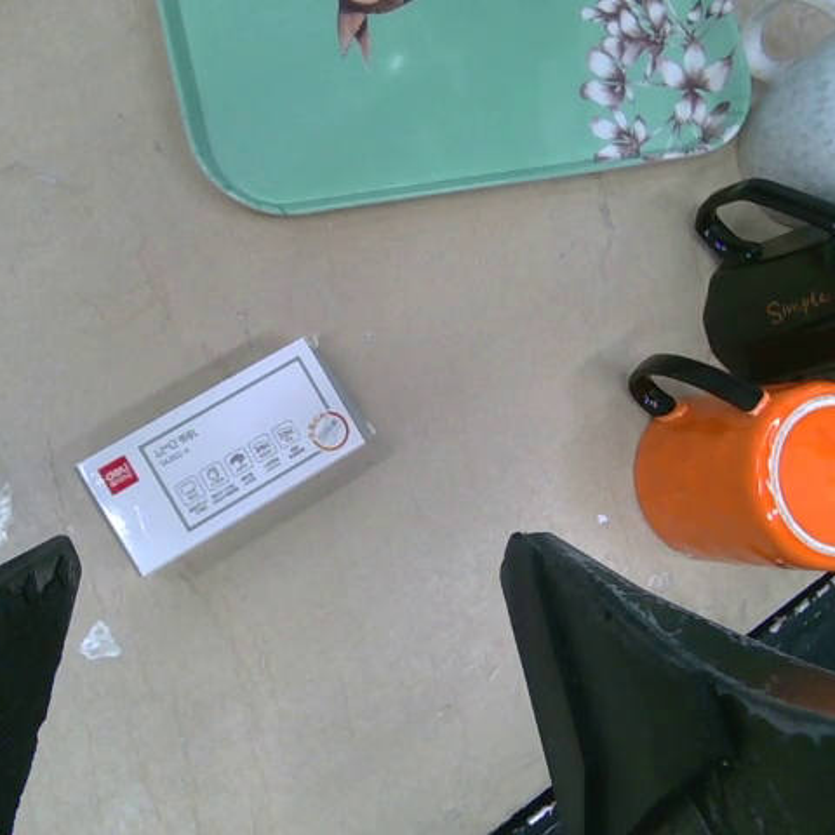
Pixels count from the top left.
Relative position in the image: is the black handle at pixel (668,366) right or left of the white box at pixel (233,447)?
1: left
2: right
2
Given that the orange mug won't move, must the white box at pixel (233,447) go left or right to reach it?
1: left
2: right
2
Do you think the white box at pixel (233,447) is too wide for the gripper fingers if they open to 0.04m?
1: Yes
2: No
1
